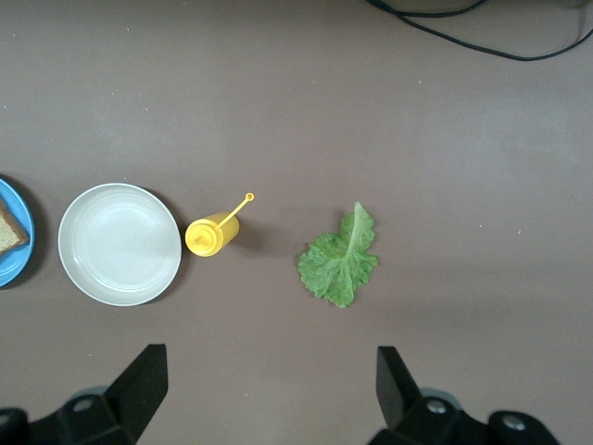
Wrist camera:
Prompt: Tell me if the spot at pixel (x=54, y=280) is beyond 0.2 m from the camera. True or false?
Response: True.

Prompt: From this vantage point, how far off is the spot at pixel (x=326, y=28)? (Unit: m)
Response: Estimated at 0.549 m.

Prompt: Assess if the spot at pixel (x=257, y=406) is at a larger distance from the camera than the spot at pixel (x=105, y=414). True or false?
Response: True.

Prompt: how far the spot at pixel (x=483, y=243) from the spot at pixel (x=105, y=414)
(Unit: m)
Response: Close to 0.600 m.

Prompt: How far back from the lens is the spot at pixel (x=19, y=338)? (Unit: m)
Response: The camera is 0.611 m from the spot at pixel (x=19, y=338).

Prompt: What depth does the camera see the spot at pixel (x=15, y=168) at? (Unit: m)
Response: Close to 0.579 m.

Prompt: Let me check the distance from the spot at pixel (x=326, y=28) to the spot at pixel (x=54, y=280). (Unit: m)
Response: About 0.606 m, straight-line.

